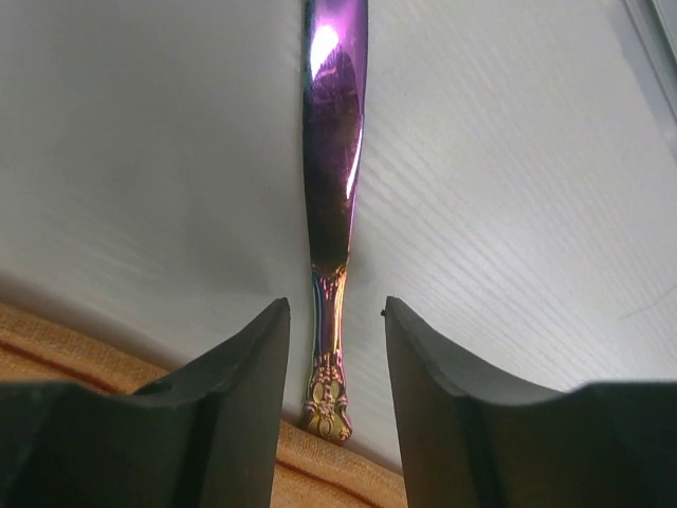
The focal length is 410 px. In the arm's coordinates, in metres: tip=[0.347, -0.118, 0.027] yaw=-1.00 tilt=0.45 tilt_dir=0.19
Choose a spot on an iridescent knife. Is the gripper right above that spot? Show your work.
Iridescent knife: at (334, 36)
Where the gripper would land: (330, 289)
Gap right in the picture ~ 0.003 m
Gap up in the picture ~ 0.090 m
Picture right, in the arm's axes = (cos(yaw), sin(yaw)) = (cos(-1.00), sin(-1.00)) = (0.540, -0.841)
Picture up, in the arm's axes = (-sin(yaw), cos(yaw)) = (0.841, 0.540)
Move = gap right * picture right + gap up * picture up = 0.003 * (0.540, -0.841) + 0.090 * (0.841, 0.540) = (0.077, 0.046) m
New position = tip + move = (0.347, -0.118) + (0.077, 0.046) = (0.424, -0.072) m
Distance to move = sqrt(0.077**2 + 0.046**2) = 0.090 m
Lined up (within 0.02 m)? 0.090 >= 0.02, so no
